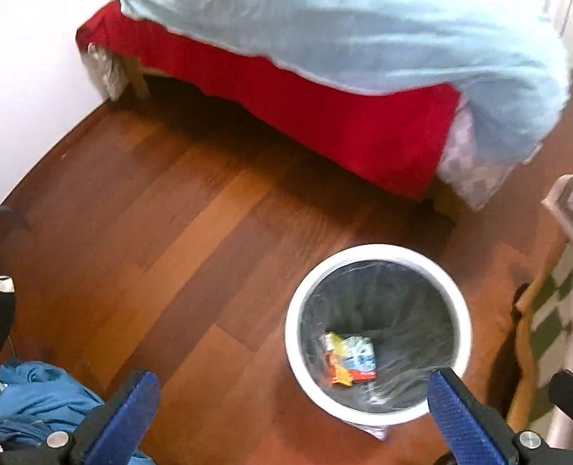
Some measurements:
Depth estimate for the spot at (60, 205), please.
99.9 cm
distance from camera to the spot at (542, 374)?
35.1 cm
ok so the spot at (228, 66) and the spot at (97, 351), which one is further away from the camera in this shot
The spot at (228, 66)
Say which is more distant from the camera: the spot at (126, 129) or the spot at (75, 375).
The spot at (126, 129)
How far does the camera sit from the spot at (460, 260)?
73.1 cm
